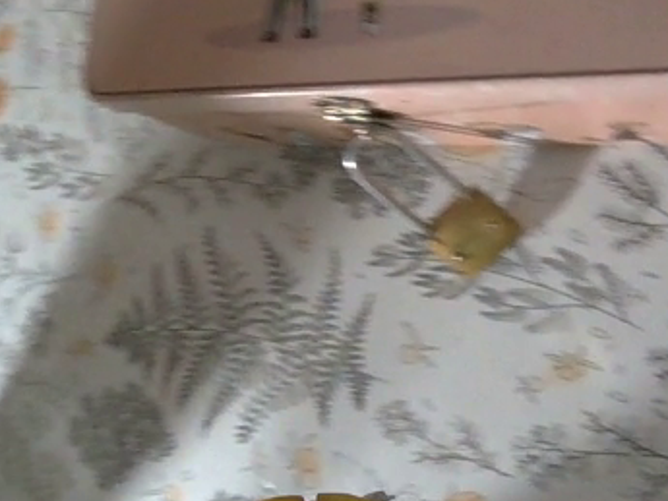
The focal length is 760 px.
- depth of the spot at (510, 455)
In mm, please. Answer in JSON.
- {"value_mm": 291}
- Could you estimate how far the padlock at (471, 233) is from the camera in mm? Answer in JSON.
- {"value_mm": 289}
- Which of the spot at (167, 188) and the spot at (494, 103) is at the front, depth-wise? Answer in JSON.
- {"value": "spot at (494, 103)"}
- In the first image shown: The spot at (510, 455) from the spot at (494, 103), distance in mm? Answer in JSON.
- {"value_mm": 135}
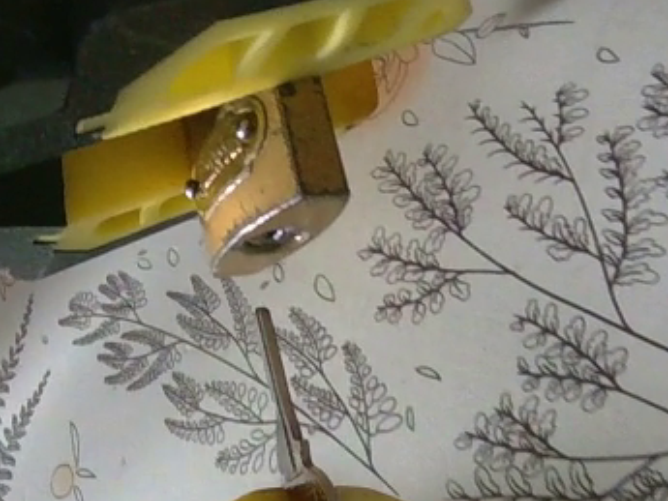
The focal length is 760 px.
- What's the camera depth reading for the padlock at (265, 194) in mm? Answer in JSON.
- {"value_mm": 91}
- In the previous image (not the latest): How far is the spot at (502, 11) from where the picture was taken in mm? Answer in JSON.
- {"value_mm": 223}
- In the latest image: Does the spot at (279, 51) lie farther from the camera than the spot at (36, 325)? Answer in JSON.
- {"value": false}
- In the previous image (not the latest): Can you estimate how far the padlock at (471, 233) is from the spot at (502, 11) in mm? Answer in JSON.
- {"value_mm": 91}
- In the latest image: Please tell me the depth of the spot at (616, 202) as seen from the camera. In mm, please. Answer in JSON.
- {"value_mm": 118}
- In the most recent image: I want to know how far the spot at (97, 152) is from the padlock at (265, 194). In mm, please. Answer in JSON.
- {"value_mm": 29}
